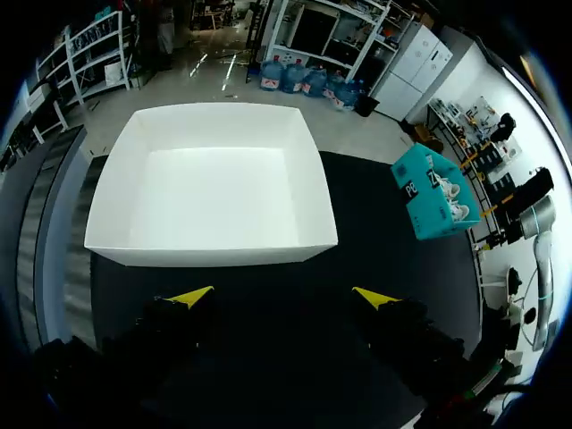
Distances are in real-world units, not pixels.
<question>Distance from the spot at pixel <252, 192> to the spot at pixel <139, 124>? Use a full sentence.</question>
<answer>Going straight from the spot at pixel <139, 124> to the spot at pixel <252, 192> covers 321 mm.</answer>
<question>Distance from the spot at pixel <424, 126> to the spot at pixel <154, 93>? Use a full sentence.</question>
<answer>Going straight from the spot at pixel <154, 93> to the spot at pixel <424, 126> covers 4297 mm.</answer>
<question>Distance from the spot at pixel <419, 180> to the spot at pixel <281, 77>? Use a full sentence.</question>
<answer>Going straight from the spot at pixel <281, 77> to the spot at pixel <419, 180> covers 2160 mm.</answer>
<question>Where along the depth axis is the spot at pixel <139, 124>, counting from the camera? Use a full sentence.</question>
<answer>The scene depth at the spot at pixel <139, 124> is 292 mm.</answer>
